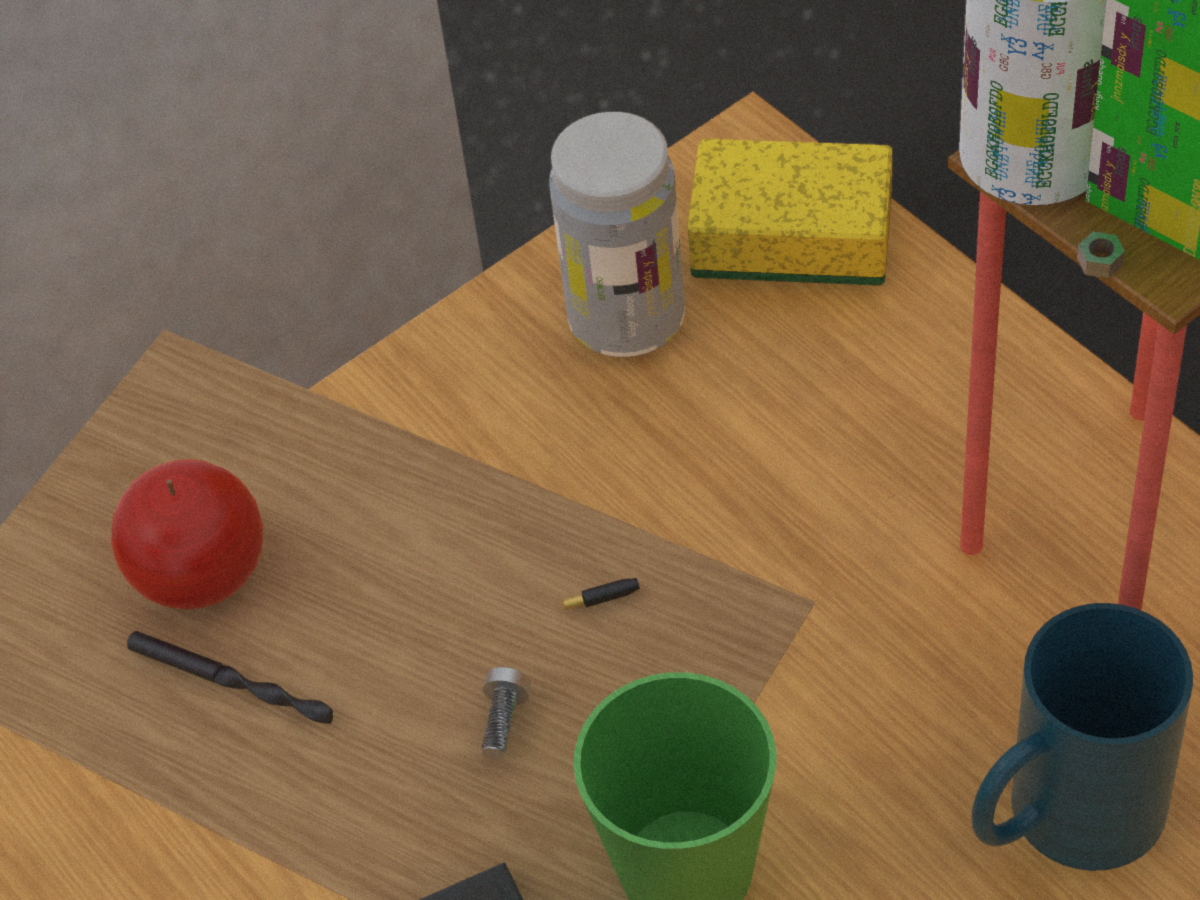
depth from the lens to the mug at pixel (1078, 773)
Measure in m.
roughly 1.14m
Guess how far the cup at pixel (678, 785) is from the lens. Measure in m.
roughly 1.22m
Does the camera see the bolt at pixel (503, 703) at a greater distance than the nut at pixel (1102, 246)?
yes
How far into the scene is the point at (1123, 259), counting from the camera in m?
roughly 1.05m
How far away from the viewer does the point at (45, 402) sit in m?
roughly 1.83m
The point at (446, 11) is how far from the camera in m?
roughly 2.48m
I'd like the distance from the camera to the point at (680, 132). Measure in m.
roughly 2.36m
